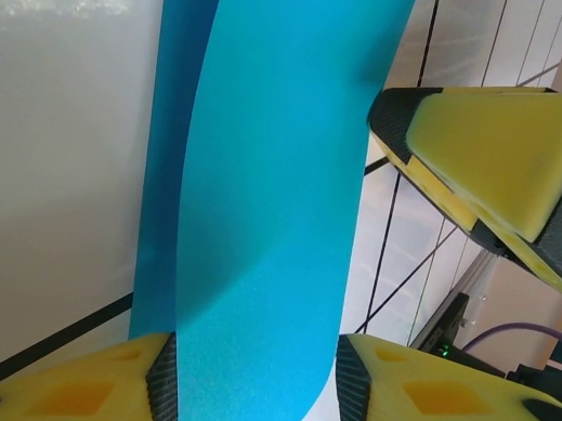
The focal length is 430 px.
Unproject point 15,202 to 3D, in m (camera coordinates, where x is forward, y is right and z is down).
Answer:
(0.065, -0.042, -0.001)

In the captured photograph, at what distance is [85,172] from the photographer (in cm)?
7.3

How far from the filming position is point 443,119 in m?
0.112

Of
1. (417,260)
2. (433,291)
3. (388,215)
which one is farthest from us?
(433,291)

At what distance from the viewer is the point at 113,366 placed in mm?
74

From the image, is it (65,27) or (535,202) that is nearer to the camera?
(65,27)

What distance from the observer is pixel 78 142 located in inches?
2.75

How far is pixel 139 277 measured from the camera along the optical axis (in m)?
0.093

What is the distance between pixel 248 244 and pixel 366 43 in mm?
69

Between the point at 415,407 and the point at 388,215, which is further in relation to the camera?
the point at 388,215

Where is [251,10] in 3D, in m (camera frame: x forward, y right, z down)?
(0.088, -0.006, -0.042)

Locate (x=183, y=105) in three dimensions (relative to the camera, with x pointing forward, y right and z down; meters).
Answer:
(0.083, -0.019, -0.021)

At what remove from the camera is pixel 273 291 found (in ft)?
0.433

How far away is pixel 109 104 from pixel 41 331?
1.73 inches

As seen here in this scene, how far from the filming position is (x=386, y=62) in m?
0.142

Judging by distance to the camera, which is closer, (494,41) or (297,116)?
(297,116)

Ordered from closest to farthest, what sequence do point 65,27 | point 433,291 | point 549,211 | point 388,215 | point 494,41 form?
point 65,27 → point 549,211 → point 388,215 → point 494,41 → point 433,291

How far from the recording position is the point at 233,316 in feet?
0.393

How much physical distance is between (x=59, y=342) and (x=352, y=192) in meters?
0.106

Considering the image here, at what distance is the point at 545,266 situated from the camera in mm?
110

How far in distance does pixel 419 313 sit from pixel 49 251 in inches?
12.66

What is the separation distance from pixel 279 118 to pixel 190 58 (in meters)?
0.033
